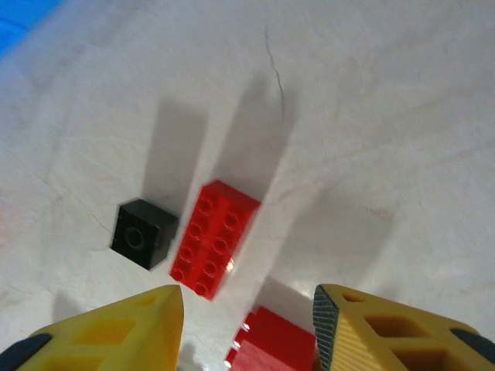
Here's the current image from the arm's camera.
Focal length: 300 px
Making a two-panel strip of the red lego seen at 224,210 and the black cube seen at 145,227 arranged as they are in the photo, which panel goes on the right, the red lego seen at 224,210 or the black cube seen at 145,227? the red lego
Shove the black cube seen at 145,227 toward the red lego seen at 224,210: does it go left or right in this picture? right
